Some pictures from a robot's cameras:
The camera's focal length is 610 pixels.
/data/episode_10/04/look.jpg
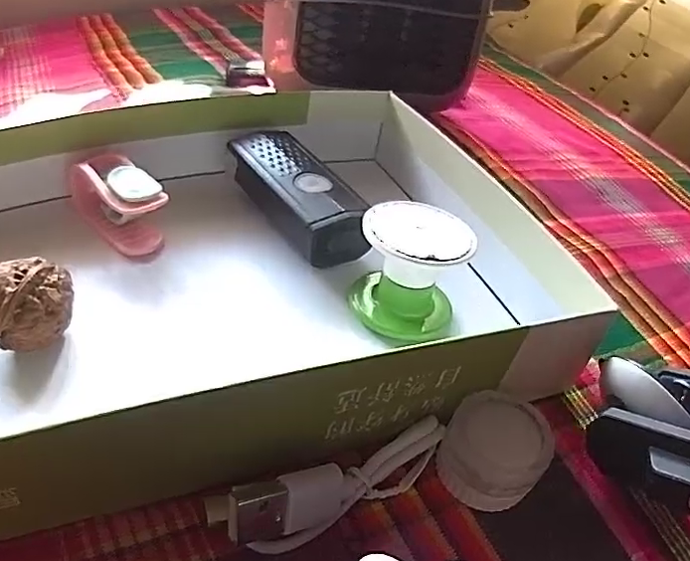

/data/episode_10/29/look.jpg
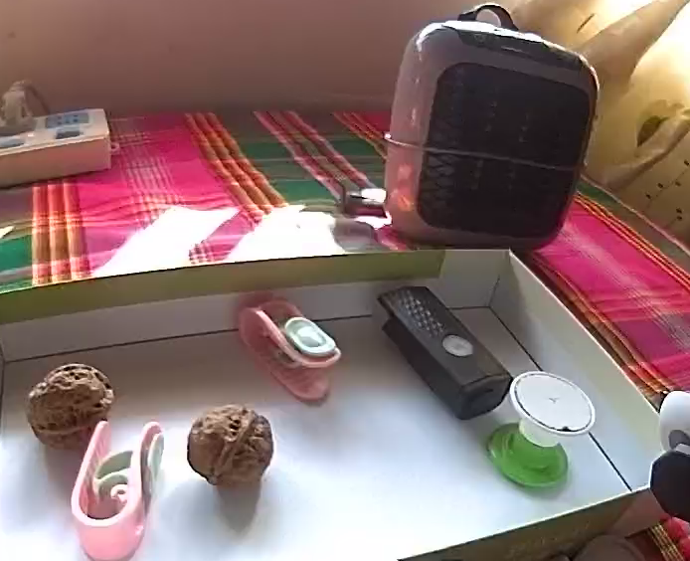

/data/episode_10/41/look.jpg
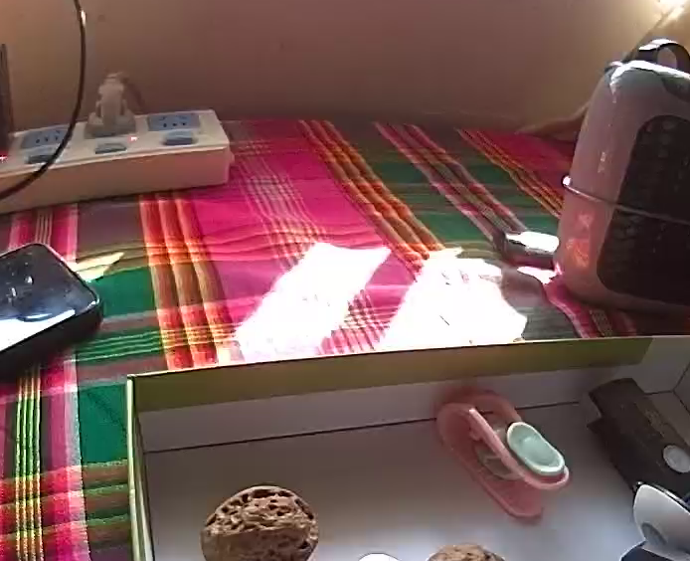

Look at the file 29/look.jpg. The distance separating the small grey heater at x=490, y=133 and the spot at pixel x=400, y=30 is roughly 30.0 centimeters.
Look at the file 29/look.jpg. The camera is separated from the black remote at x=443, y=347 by 24.2 centimeters.
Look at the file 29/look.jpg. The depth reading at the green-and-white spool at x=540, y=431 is 20.8 centimeters.
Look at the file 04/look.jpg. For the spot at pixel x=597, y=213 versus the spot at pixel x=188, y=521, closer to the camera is the spot at pixel x=188, y=521.
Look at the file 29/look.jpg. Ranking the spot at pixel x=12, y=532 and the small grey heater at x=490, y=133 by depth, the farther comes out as the small grey heater at x=490, y=133.
